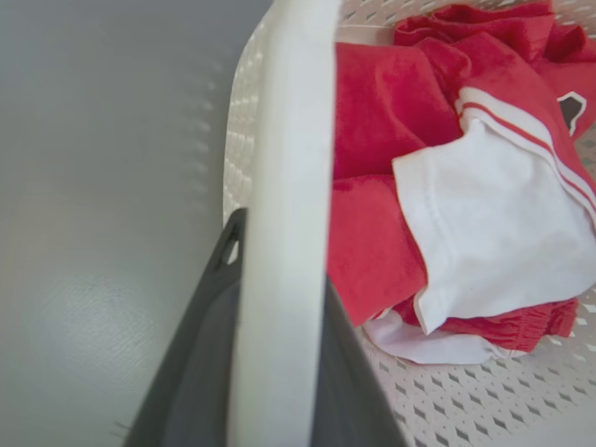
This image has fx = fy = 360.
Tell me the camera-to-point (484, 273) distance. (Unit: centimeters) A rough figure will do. ~17 cm
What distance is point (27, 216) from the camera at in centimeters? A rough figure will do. ~17 cm
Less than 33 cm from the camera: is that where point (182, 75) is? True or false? true
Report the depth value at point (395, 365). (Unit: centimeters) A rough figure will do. ~21 cm
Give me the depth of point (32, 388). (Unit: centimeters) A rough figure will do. ~19 cm
